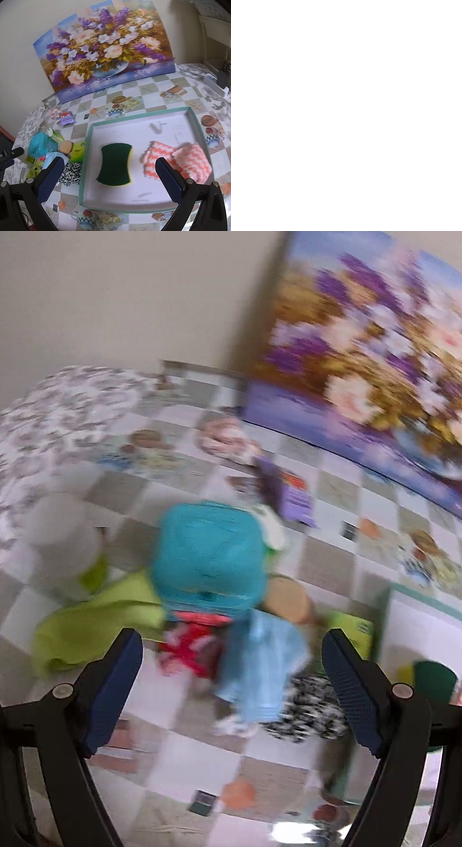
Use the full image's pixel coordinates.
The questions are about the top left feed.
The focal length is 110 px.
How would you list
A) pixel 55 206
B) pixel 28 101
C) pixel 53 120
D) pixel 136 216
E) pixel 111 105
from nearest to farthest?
pixel 136 216, pixel 55 206, pixel 111 105, pixel 53 120, pixel 28 101

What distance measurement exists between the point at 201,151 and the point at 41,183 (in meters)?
0.253

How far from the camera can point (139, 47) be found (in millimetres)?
371

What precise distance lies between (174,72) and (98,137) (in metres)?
0.413

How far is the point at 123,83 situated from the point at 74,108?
0.242 meters

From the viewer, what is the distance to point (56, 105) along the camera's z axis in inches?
22.28

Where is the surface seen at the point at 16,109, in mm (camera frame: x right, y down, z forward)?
(-931, -88, 708)

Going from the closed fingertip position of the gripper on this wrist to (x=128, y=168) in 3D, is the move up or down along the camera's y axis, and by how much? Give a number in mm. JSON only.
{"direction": "down", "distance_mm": 59}

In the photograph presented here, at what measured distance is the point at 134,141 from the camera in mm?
268

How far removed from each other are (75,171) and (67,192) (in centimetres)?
7.9

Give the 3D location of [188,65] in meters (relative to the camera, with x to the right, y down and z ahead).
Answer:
(0.364, -0.254, 0.412)

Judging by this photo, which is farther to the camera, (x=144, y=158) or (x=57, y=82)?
(x=57, y=82)

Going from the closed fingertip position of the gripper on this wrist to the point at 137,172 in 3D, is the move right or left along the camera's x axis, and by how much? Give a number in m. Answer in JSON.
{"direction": "right", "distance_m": 0.057}

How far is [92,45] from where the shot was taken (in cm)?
37.9

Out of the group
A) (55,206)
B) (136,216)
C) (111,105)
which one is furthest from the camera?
(111,105)

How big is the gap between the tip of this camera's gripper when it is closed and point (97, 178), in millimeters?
123

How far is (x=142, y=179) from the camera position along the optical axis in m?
0.201

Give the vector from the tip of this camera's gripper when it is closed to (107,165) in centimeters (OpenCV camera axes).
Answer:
(-1.0, 6.0, 9.2)

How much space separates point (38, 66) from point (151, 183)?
2.455ft

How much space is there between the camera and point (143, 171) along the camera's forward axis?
0.693 feet

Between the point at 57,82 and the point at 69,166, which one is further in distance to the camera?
the point at 57,82

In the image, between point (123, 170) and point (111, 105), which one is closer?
point (123, 170)

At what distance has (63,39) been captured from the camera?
1.172 feet

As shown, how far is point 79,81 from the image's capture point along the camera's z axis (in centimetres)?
46.9

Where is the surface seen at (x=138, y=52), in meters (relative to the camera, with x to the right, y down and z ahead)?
(0.096, -0.258, 0.382)

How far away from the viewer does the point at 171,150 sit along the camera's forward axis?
206mm

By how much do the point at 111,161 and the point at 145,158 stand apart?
75 mm
